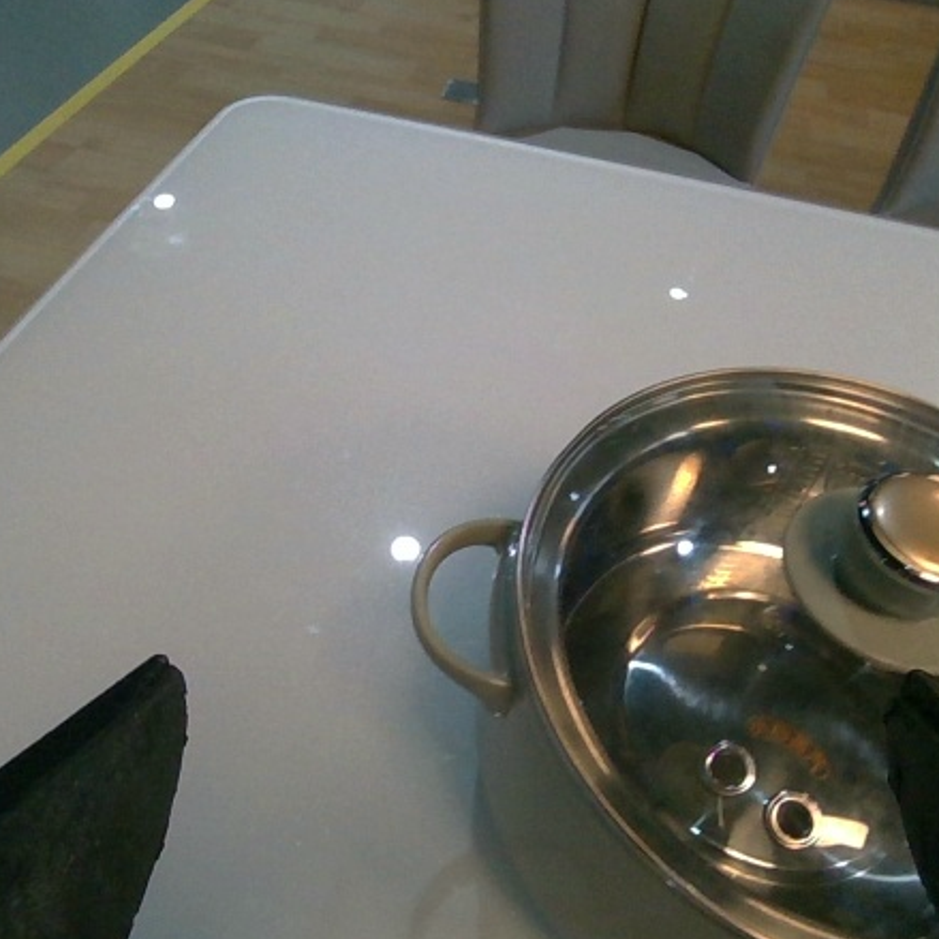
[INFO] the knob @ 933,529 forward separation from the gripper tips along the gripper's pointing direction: 137 millimetres
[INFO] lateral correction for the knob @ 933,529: right
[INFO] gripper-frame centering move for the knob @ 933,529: 134 millimetres right, then 61 millimetres down
